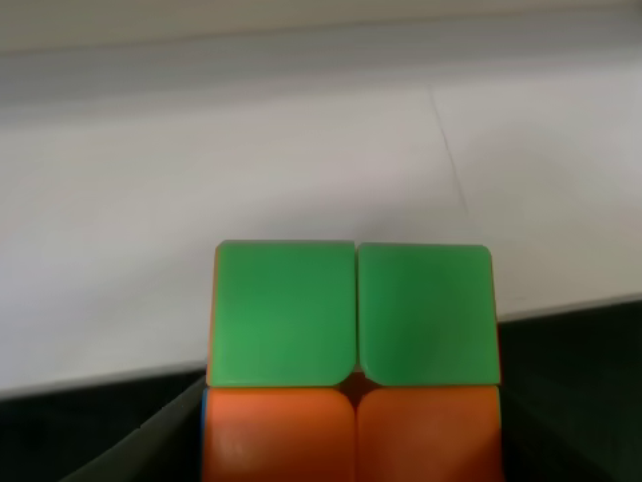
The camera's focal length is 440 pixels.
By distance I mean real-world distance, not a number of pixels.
the spot at (x=365, y=154) distance from the spot at (x=480, y=86): 9.2 cm
the spot at (x=117, y=241) z-depth: 21.8 cm
the spot at (x=333, y=284) observed depth: 8.4 cm
depth of the spot at (x=480, y=86): 26.5 cm
the spot at (x=249, y=307) distance from lens: 8.3 cm
the spot at (x=325, y=271) range from camera: 8.5 cm
